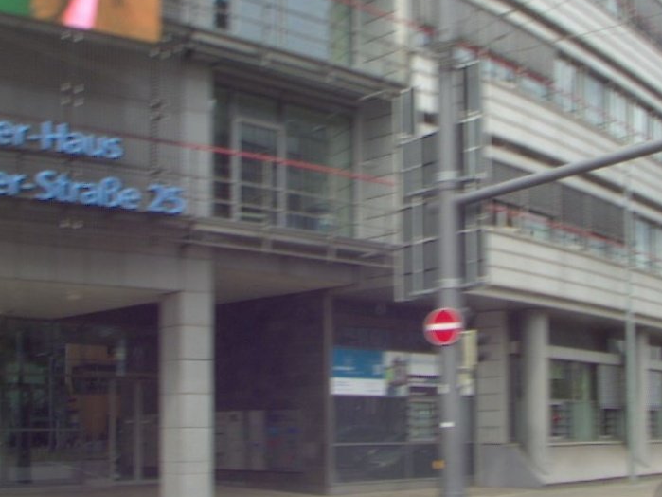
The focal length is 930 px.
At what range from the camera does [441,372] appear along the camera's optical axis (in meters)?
22.6

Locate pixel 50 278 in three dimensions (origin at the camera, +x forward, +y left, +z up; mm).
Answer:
(15809, 4784, -488)

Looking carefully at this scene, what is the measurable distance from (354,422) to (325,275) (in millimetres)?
3434

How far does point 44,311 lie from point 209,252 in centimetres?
453

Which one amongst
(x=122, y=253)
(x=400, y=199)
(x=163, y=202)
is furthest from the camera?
(x=400, y=199)

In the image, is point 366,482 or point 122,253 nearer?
point 122,253

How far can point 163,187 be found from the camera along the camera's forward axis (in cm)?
1568

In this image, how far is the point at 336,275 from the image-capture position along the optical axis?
64.5 ft

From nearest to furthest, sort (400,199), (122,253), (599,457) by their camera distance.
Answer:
1. (122,253)
2. (400,199)
3. (599,457)

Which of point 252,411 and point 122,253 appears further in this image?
point 252,411

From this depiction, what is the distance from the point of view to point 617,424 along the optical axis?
90.5 ft

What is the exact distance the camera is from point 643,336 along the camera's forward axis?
27459 mm

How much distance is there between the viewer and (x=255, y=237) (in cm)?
1711

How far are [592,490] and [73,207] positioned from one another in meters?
14.3

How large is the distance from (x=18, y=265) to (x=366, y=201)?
25.1 ft

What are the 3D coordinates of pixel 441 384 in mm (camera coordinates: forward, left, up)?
(22557, -2696, -3177)

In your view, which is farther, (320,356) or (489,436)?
(489,436)

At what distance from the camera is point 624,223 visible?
26.5m

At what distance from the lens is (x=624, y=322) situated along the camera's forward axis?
85.8 ft

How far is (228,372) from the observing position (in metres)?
22.4

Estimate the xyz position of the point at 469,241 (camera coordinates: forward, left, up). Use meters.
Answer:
(16.48, -2.41, 0.10)

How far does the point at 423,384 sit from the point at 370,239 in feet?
14.0

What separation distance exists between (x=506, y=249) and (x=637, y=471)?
30.0 feet
